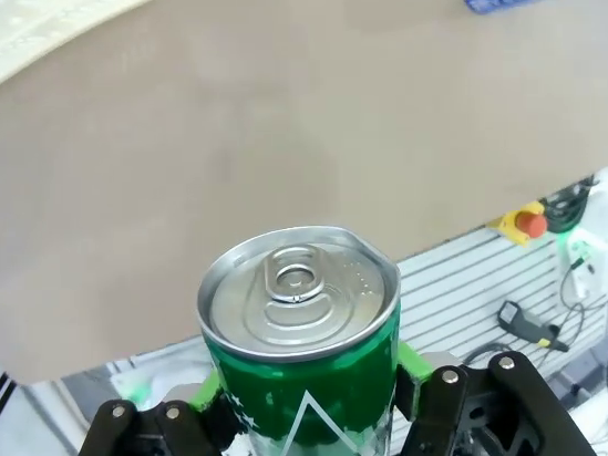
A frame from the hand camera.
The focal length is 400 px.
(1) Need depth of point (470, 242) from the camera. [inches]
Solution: Roughly 25.1 inches
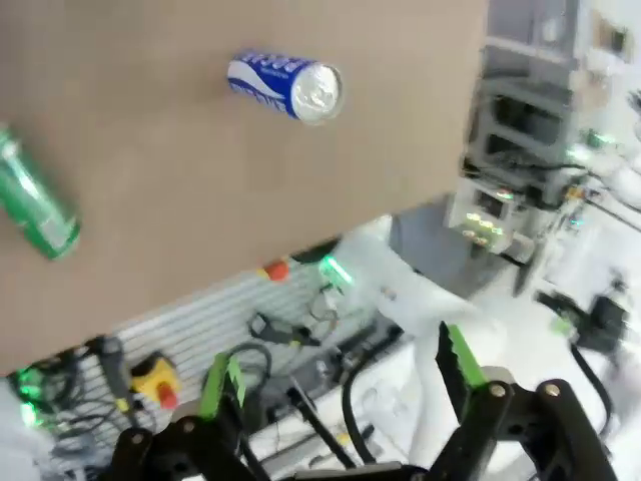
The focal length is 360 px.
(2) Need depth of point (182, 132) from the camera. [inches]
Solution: Roughly 13.7 inches
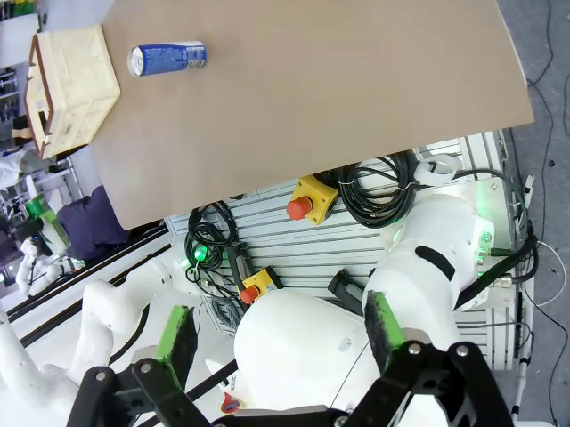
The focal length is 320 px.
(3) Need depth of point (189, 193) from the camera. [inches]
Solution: Roughly 28.2 inches
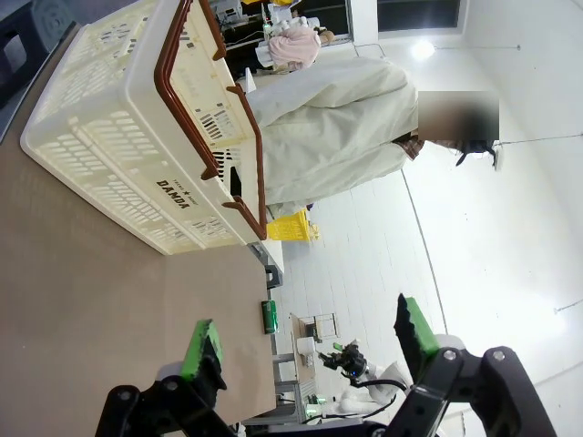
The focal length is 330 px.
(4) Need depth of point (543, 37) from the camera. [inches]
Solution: Roughly 117.0 inches
